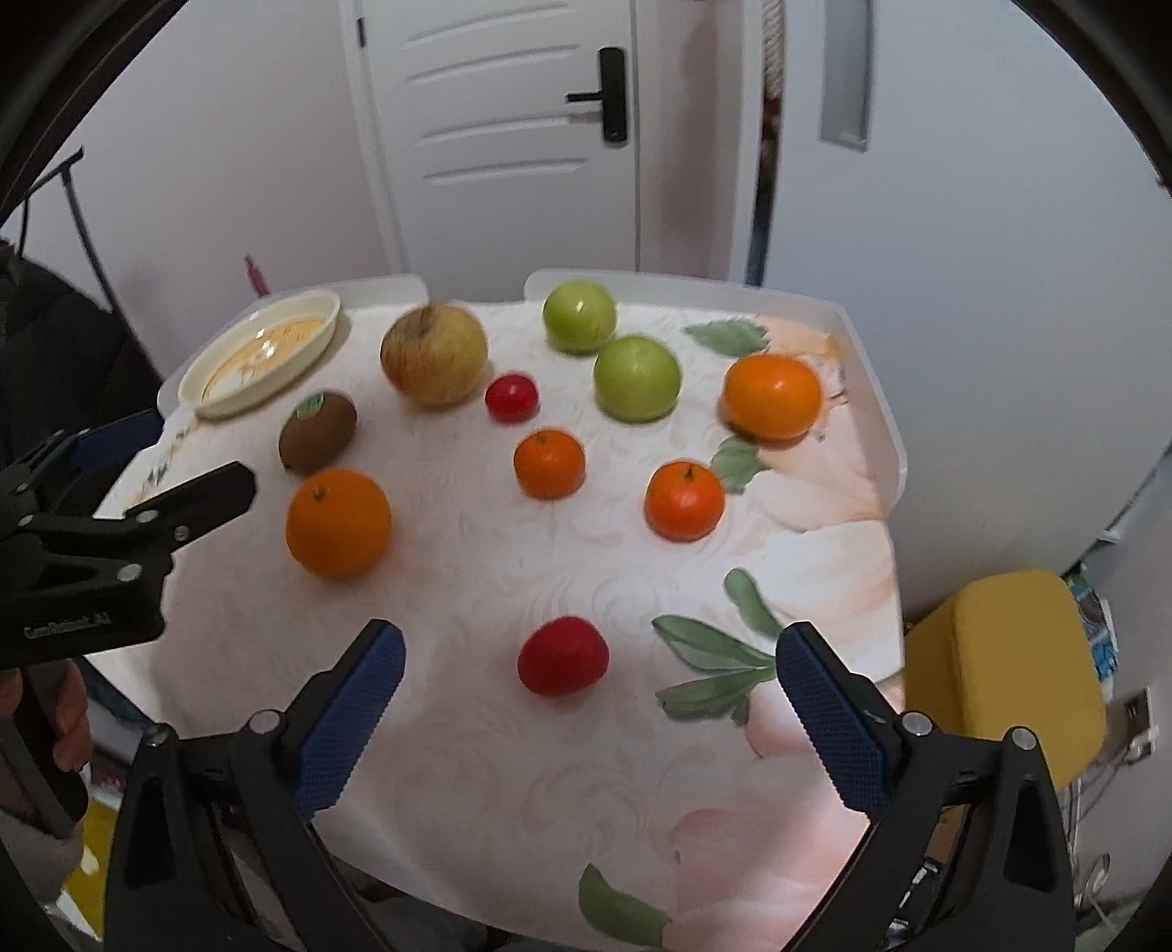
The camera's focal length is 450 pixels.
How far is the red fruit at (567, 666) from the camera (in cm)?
16.9
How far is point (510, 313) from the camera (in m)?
0.37
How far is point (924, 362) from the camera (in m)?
0.37
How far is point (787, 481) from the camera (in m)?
0.23
